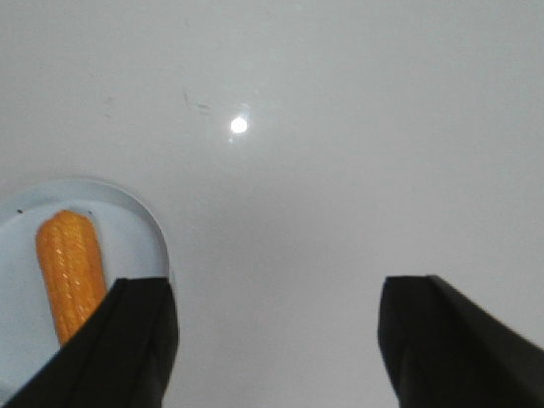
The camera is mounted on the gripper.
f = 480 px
Measure the straight-line distance from the surface at <130, 235> to the surface at <485, 58>. In centimetres, please. Number only.
Answer: 39.5
Taking 70 centimeters as the threshold, is the surface at <325, 259> beyond it from the camera? True or false?
Answer: False
depth of the surface at <130, 235>
In centimetres, please. Number only.
Answer: 42.5
Find the depth of the surface at <485, 58>. In centimetres, please. Number only.
Answer: 50.1
